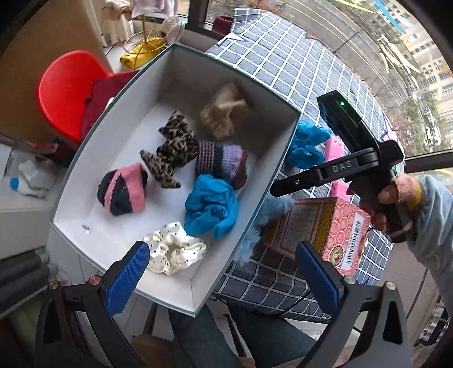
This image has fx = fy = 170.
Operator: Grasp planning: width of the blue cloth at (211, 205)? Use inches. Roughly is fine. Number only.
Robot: 3
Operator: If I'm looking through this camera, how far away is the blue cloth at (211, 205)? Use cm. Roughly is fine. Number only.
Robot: 21
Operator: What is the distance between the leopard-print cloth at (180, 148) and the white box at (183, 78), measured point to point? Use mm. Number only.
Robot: 133
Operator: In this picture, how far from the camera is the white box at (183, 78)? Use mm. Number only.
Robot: 233
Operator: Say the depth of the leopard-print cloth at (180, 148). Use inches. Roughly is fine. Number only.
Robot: 8
